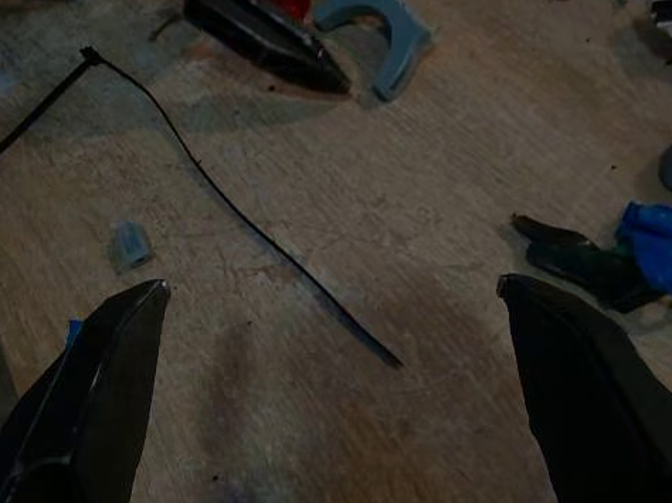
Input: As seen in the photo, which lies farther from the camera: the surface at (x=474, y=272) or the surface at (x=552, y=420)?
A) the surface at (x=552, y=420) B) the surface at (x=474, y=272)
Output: B) the surface at (x=474, y=272)
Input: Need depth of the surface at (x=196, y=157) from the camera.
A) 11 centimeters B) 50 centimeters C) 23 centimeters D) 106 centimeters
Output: C) 23 centimeters
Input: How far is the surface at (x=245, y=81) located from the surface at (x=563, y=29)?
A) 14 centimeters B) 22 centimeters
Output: A) 14 centimeters
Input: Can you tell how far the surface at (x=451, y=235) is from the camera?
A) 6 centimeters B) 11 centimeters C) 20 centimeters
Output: C) 20 centimeters
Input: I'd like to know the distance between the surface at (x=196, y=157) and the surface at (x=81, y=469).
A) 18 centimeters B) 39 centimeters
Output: A) 18 centimeters
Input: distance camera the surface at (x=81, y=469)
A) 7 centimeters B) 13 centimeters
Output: A) 7 centimeters
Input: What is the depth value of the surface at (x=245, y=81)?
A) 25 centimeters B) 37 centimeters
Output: A) 25 centimeters
